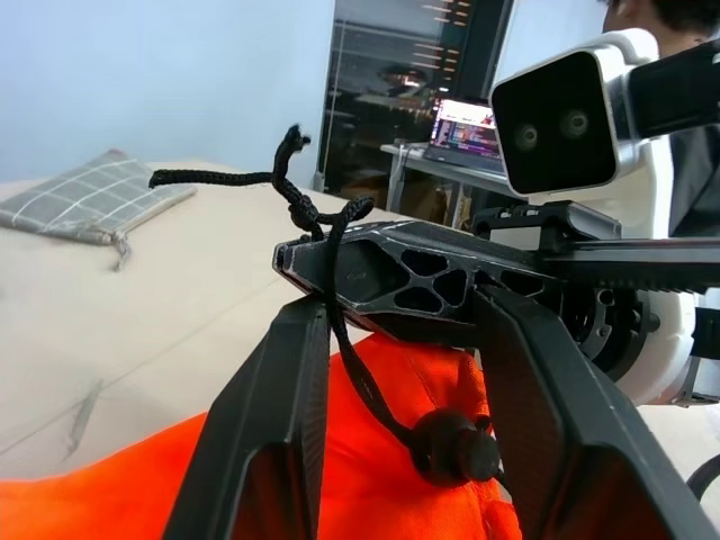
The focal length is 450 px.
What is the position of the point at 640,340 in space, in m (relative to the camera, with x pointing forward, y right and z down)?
(0.121, 0.077, 0.020)

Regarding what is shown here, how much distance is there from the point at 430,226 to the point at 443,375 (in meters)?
0.035

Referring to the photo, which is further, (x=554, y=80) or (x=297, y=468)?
(x=554, y=80)

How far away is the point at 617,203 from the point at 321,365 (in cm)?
10.2

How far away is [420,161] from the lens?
1.315 meters

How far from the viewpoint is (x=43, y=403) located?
9.37 inches

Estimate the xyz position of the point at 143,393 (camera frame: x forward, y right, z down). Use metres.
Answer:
(0.255, -0.124, 0.072)

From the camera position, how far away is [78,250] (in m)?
0.413

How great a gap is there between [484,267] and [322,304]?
0.037 metres

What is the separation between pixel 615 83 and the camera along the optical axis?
0.394 feet

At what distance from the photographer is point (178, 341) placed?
12.09 inches

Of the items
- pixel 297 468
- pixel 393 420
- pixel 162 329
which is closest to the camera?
pixel 297 468

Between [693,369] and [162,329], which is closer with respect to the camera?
[693,369]

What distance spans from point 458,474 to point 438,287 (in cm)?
4.1

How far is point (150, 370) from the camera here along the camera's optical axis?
275 millimetres

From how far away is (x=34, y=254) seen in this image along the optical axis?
0.391 meters

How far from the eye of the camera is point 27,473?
197 mm
